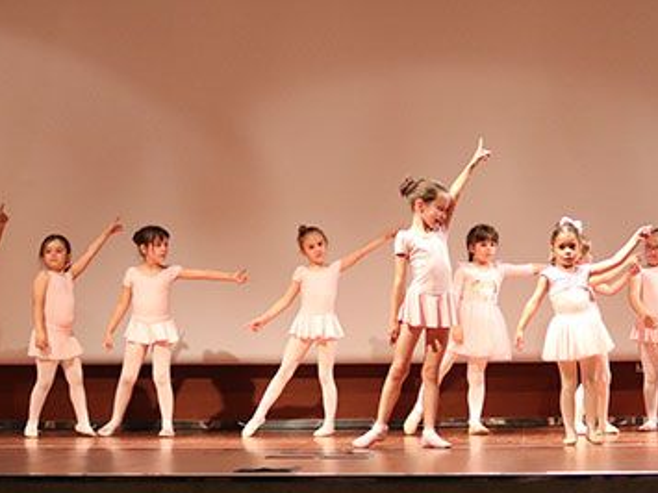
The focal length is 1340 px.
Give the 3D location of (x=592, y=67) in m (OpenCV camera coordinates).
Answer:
(1.83, -1.25, 9.23)

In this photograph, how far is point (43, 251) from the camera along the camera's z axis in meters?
9.04

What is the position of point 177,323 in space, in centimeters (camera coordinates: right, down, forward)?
(-104, 53, 947)

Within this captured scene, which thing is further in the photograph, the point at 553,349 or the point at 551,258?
the point at 551,258

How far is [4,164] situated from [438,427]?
142 inches

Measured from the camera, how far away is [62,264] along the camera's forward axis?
29.5 feet

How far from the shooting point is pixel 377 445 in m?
7.25

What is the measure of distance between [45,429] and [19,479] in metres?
4.97

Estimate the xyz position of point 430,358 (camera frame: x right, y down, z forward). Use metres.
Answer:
(0.58, 0.64, 7.70)

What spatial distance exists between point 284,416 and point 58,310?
1.71m

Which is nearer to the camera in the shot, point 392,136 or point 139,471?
point 139,471

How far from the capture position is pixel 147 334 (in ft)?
28.9

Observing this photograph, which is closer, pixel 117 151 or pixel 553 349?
pixel 553 349

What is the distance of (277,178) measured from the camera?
9489 millimetres

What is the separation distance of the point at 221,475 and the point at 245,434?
13.6 feet

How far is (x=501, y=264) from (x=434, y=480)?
14.0 feet

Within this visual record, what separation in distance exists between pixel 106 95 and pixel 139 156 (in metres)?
0.51

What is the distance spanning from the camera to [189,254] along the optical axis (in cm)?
950

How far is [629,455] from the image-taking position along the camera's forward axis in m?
5.73

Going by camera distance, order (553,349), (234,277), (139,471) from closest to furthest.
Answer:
1. (139,471)
2. (553,349)
3. (234,277)

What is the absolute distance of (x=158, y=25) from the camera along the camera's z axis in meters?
9.76

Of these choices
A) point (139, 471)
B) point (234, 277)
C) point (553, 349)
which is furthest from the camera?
point (234, 277)

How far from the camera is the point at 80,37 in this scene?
982cm
